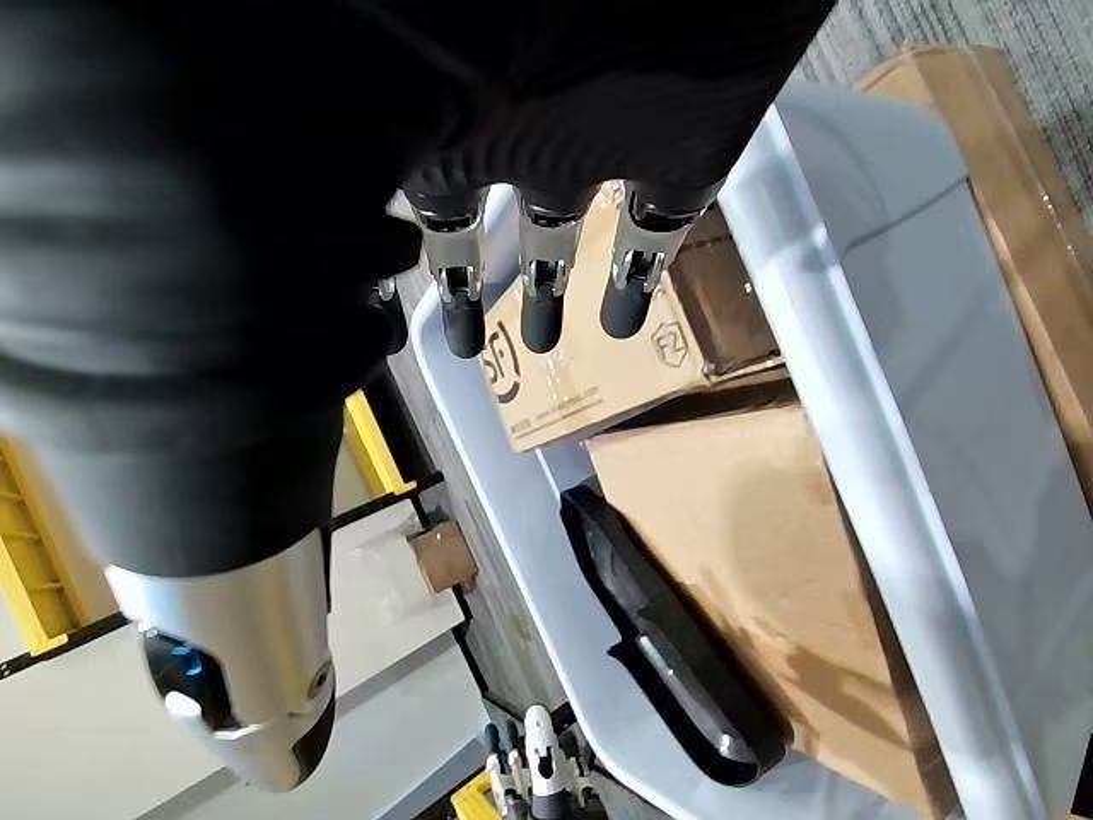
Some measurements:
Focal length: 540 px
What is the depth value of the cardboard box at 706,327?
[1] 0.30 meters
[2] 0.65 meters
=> [1] 0.30 meters
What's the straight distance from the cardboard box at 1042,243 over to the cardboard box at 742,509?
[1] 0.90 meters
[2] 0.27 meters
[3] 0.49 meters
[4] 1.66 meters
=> [2] 0.27 meters
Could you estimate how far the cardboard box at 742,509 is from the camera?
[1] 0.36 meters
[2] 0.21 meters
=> [1] 0.36 meters
